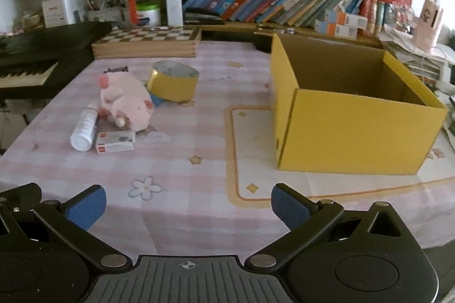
Is the pixel column number of the pink plush toy higher than that of the image's centre column? no
Turning the camera which way, right or left, would fail to move the pink plush toy toward the centre of the frame? right
